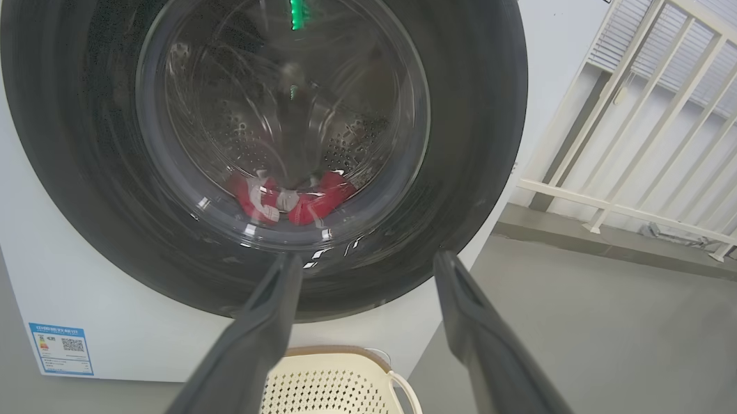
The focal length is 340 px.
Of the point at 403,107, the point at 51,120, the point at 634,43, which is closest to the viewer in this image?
the point at 51,120

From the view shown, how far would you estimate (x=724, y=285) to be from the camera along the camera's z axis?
1.763 metres

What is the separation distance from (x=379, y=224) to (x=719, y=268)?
230.4 centimetres

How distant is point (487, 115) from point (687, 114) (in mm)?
1695

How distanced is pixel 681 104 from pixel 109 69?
1.908m

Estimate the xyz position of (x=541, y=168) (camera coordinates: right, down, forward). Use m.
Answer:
(0.789, -0.177, 1.553)

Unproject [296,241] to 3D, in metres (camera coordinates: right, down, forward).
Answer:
(-0.096, 0.046, 0.449)

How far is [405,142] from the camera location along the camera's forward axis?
0.419 meters

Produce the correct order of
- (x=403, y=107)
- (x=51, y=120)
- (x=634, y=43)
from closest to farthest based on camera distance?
(x=51, y=120), (x=403, y=107), (x=634, y=43)

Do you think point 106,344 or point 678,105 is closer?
point 106,344

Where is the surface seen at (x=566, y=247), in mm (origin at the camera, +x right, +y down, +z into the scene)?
(926, 189, 1562)

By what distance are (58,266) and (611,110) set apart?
1825 millimetres

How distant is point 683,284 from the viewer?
5.302 ft

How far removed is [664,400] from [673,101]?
1.185 m

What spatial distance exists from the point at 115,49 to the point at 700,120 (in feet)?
6.672

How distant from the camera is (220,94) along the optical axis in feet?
1.252

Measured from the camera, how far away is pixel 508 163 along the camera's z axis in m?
0.368

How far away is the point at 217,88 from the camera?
377 millimetres

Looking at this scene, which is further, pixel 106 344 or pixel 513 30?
pixel 106 344

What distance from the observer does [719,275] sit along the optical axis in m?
1.778

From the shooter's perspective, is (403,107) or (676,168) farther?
(676,168)

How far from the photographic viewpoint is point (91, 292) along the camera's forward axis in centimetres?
44.2

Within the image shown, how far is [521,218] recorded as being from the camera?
1535mm
